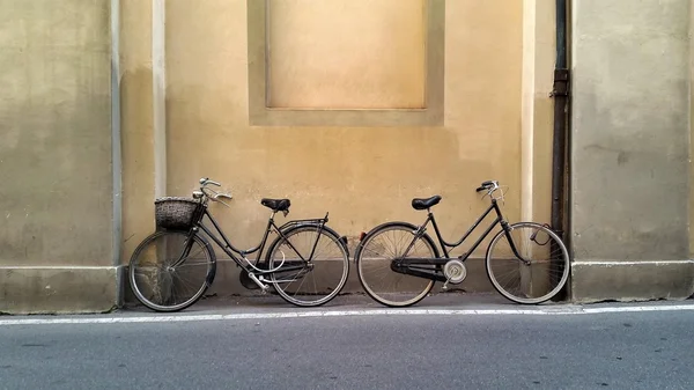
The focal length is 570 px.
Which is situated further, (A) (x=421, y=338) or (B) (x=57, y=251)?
(B) (x=57, y=251)

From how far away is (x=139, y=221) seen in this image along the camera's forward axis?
6090 millimetres

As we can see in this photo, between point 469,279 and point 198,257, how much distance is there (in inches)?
118

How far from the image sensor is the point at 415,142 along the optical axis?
6.59 metres

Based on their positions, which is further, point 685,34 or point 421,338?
point 685,34

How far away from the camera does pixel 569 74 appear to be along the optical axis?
20.3 ft

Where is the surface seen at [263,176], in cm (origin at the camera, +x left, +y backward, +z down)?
(96, -654, -21)

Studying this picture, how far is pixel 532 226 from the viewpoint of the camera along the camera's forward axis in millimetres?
6016

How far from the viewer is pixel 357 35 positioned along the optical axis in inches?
263

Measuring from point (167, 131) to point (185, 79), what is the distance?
625mm

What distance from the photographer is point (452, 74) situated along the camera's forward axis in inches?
259

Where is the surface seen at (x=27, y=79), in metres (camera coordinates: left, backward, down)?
(3.20, -5.74, -1.16)

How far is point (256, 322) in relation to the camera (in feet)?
17.4

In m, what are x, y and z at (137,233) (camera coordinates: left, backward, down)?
(2.23, -6.09, 0.41)

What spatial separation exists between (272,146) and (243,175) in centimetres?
47

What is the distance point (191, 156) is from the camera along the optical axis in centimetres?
650

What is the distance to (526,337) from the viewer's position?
4.79 metres

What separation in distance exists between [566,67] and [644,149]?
3.98ft

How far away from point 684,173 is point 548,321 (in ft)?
7.91

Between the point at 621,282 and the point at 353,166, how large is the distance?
3.14 m

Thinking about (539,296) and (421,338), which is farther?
(539,296)
